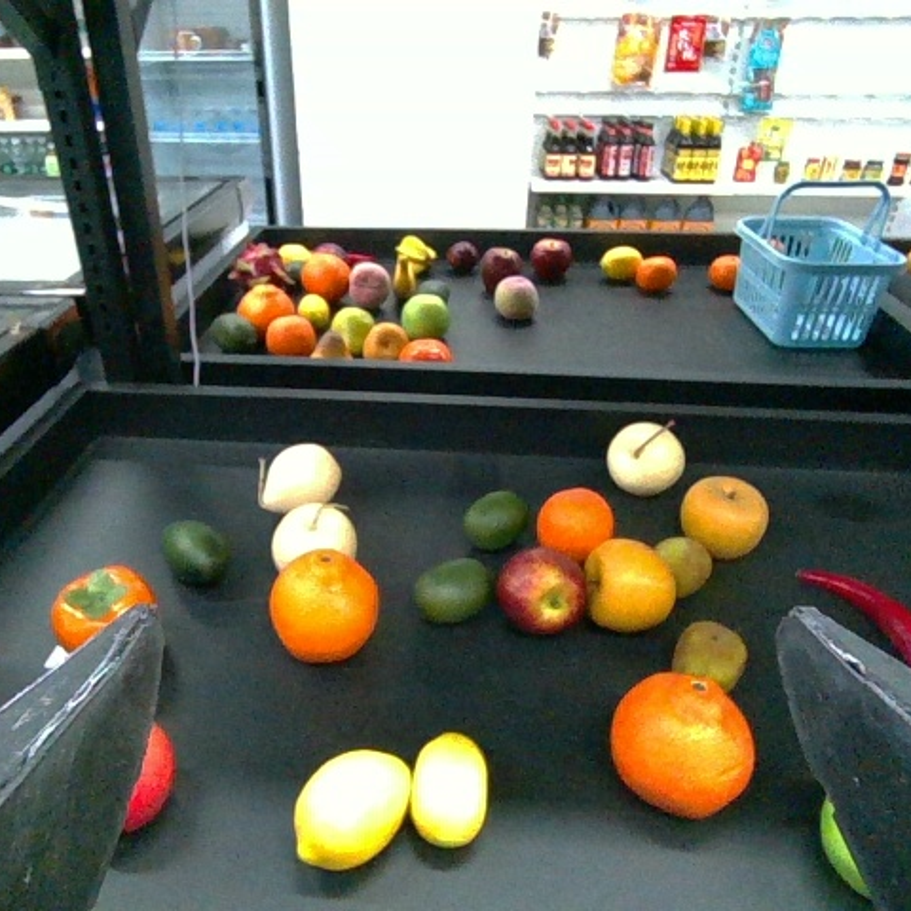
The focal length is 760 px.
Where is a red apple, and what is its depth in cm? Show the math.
Location: (539, 587)
Opposite edges: (496, 590), (585, 590)
Size in pixels = 585 - 496 = 89 px
True size: about 8.1 cm
Distance = focal length * true size / size in pixels = 760 * 8.1 / 89 = 69.2 cm
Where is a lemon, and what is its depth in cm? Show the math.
Location: (350, 815)
Opposite edges: (295, 810), (407, 810)
Size in pixels = 407 - 295 = 112 px
True size: about 7.7 cm
Distance = focal length * true size / size in pixels = 760 * 7.7 / 112 = 52.2 cm
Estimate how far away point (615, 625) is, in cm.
68.8
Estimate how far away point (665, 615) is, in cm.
69.7
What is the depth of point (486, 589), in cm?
71.9
